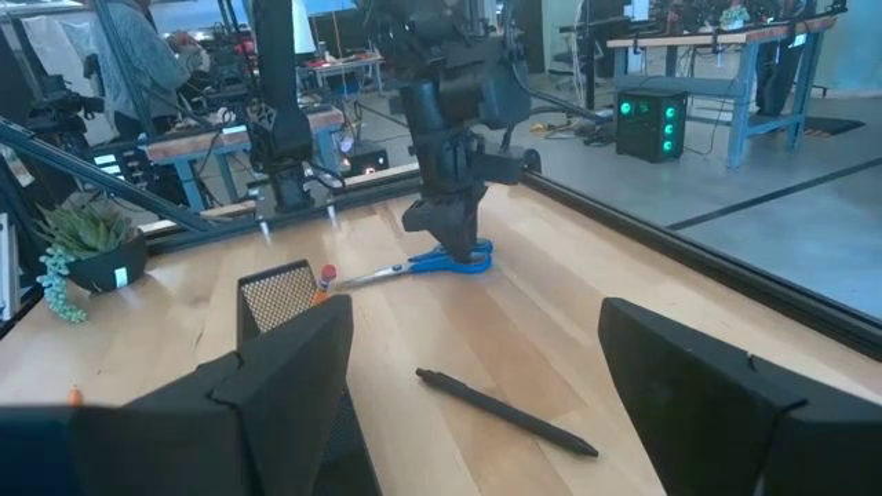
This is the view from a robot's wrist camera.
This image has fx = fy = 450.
(1) In this wrist-cam shot, is the black pen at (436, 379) on the left or the right side of the fingers?
Options: left | right
Solution: left
(2) Exercise: find the lateral displacement from the fingertips to the scissors.
Options: right: 1.0 inches | left: 1.0 inches
Solution: left: 1.0 inches
(3) From the fingertips, how far forward (along the gripper axis) is the black pen?
Options: 7.7 inches | 4.7 inches
Solution: 7.7 inches
(4) To aim straight at the black pen, how far up or down in the tool frame should the gripper travel?
Options: up: 6.5 inches | down: 6.5 inches
Solution: down: 6.5 inches
